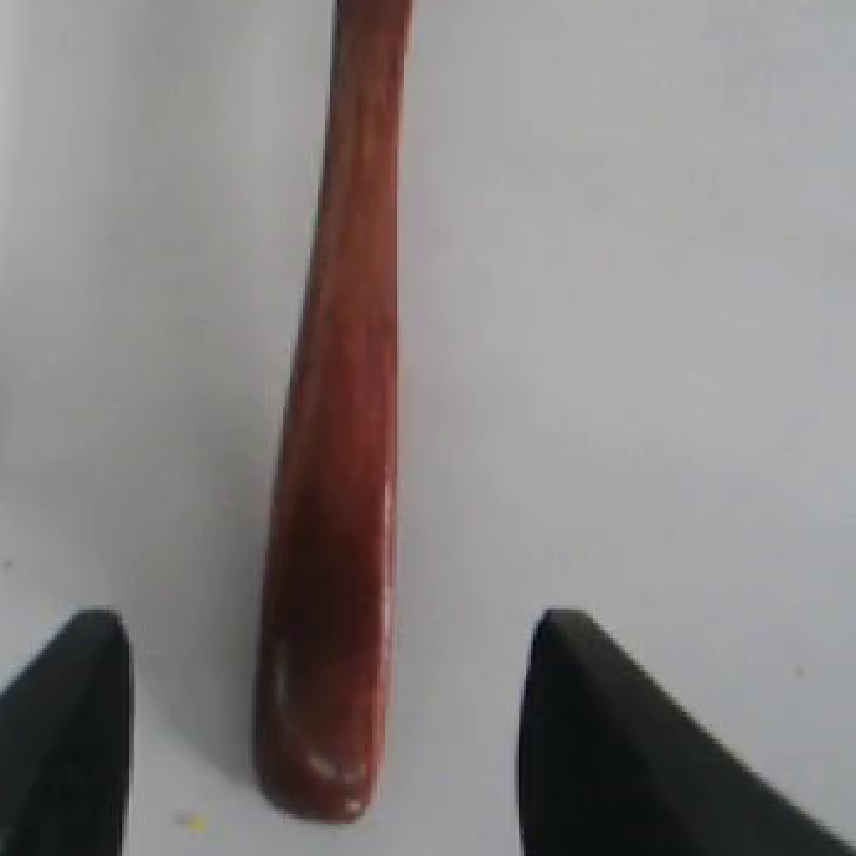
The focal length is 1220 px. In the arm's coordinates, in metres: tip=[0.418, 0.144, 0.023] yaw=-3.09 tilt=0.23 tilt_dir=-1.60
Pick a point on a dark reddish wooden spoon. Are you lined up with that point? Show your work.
Dark reddish wooden spoon: pixel (331, 544)
Where the gripper would land: (327, 609)
Error right in the picture: about 0.000 m
Error up in the picture: about 0.008 m
Picture right, in the arm's axes = (cos(yaw), sin(yaw)) = (cos(-3.09), sin(-3.09)) = (-0.999, -0.052)
Picture up, in the arm's axes = (-sin(yaw), cos(yaw)) = (0.052, -0.999)
Move = error right * picture right + error up * picture up = 0.000 * (-0.999, -0.052) + 0.008 * (0.052, -0.999) = (0.000, -0.008) m
New position = tip + move = (0.418, 0.144) + (0.000, -0.008) = (0.418, 0.136) m
Distance to move = sqrt(0.000^2 + (-0.008)^2) = 0.008 m
Lined up (within 0.02 m)? 0.008 < 0.02, so yes
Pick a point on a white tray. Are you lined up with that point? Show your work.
White tray: pixel (772, 192)
Where the gripper would land: (327, 609)
Error right in the picture: about 0.052 m
Error up in the picture: about 0.051 m
Picture right, in the arm's axes = (cos(yaw), sin(yaw)) = (cos(-3.09), sin(-3.09)) = (-0.999, -0.052)
Picture up, in the arm's axes = (-sin(yaw), cos(yaw)) = (0.052, -0.999)
Move = error right * picture right + error up * picture up = 0.052 * (-0.999, -0.052) + 0.051 * (0.052, -0.999) = (-0.049, -0.054) m
New position = tip + move = (0.418, 0.144) + (-0.049, -0.054) = (0.369, 0.090) m
Distance to move = sqrt((-0.049)^2 + (-0.054)^2) = 0.073 m
Lined up (within 0.02 m)? 0.073 >= 0.02, so no
